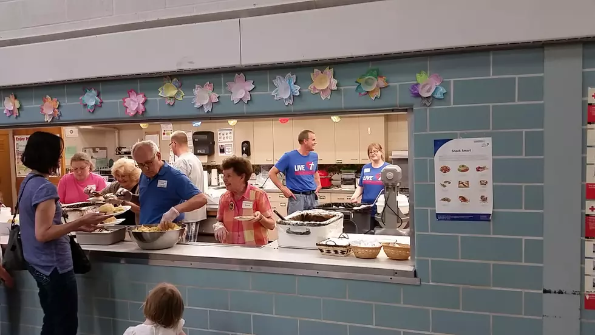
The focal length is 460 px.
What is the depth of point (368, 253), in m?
2.740
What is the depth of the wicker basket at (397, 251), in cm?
269.7
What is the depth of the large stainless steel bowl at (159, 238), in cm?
309.2
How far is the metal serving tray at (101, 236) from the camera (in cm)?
332.6
